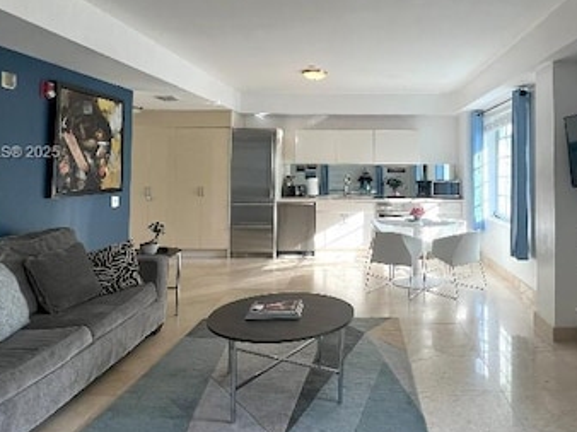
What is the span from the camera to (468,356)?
11.8 feet

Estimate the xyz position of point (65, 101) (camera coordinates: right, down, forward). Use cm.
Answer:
(-187, -102, 457)

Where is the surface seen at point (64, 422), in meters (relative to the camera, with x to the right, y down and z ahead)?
(-1.16, 1.09, 3.11)

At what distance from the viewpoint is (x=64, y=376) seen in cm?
309

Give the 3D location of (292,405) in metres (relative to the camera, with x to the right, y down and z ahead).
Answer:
(0.06, 1.09, 3.08)

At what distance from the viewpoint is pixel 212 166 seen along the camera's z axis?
764 cm

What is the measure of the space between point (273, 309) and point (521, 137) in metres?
3.17

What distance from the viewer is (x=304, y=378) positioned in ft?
11.2

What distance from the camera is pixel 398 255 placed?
5168 millimetres

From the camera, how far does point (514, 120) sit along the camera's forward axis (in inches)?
184

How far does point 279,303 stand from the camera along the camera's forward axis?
3.34 meters

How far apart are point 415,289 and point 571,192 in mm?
2313

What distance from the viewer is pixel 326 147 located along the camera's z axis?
25.7 feet

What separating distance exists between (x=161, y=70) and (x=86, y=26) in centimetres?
121

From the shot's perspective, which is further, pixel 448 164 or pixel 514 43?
pixel 448 164

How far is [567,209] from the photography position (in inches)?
142

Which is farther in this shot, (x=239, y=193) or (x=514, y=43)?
(x=239, y=193)

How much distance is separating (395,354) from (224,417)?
1.36 metres

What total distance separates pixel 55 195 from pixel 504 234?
15.9 feet

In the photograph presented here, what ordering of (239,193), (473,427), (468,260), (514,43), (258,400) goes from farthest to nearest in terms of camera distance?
(239,193), (468,260), (514,43), (258,400), (473,427)

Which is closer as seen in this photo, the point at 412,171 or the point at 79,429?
the point at 79,429

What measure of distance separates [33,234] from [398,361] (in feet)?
9.46

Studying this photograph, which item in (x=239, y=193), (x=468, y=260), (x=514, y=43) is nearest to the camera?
(x=514, y=43)
